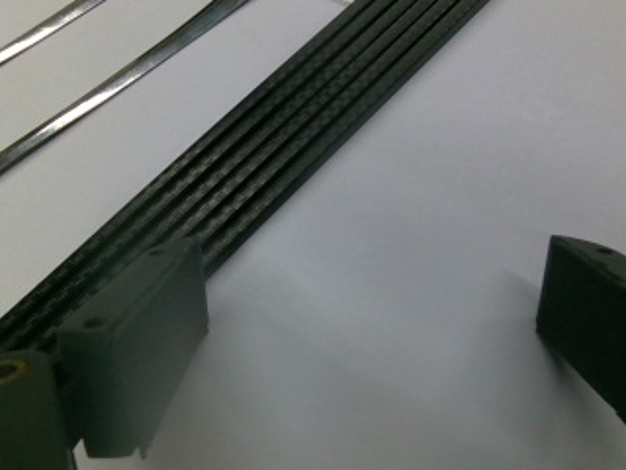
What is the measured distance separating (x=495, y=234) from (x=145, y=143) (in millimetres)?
106

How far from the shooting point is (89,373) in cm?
5.8

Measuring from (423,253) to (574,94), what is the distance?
79mm

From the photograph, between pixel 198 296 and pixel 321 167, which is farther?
pixel 321 167

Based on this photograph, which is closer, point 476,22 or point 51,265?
point 51,265

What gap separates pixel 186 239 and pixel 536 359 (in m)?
0.08

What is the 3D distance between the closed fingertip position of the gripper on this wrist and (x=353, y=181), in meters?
0.02

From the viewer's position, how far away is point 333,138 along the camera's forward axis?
0.13 m

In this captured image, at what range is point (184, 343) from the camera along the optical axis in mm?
81

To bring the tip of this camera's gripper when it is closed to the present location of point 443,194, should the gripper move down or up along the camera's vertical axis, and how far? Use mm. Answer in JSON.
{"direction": "up", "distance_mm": 18}

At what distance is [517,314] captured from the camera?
0.10 m

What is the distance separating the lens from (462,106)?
0.436 ft

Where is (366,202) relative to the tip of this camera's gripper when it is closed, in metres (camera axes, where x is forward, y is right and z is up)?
(0.006, 0.001, 0.015)

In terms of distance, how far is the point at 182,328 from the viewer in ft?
0.26

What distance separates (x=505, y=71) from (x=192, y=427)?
0.462ft

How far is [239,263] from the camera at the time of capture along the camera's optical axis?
112mm

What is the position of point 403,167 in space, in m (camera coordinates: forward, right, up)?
(0.123, 0.027, 0.020)

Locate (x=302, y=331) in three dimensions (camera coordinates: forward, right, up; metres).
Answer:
(0.102, -0.002, -0.023)

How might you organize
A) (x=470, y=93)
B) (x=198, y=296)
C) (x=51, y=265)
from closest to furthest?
(x=198, y=296)
(x=51, y=265)
(x=470, y=93)

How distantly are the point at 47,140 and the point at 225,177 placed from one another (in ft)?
0.20

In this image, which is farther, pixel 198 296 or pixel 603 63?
pixel 603 63

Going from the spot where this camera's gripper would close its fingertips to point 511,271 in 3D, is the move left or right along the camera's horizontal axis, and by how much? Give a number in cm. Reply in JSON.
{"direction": "right", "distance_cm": 3.7}

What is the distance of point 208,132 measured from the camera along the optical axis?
129 millimetres

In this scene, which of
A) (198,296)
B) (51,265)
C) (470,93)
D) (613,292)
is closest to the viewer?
(613,292)

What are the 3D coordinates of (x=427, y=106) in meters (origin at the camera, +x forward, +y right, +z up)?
(0.134, 0.037, 0.041)

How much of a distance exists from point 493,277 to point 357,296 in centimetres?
3.5

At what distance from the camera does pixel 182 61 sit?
0.487 feet
